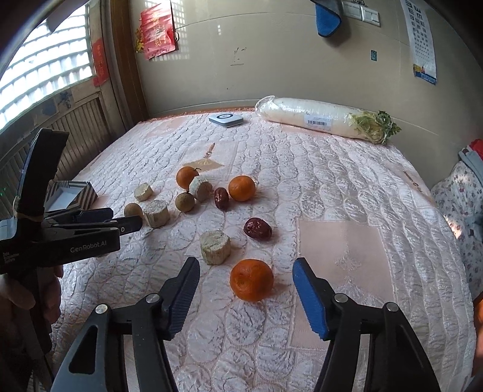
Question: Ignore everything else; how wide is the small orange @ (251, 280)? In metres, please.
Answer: around 0.033m

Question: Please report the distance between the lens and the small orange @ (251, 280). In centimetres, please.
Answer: around 12.6cm

